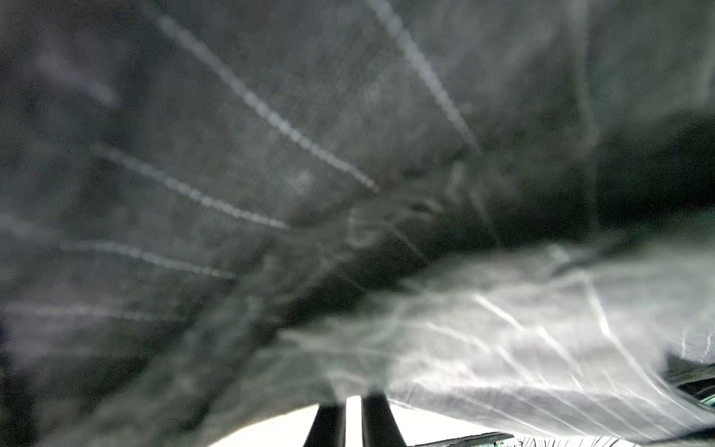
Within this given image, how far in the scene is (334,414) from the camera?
0.220 ft

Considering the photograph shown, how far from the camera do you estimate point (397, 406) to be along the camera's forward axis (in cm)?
9.7

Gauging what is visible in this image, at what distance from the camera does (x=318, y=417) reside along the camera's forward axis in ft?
0.218

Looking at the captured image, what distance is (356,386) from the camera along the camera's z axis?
8.1 centimetres

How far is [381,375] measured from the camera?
0.084 m
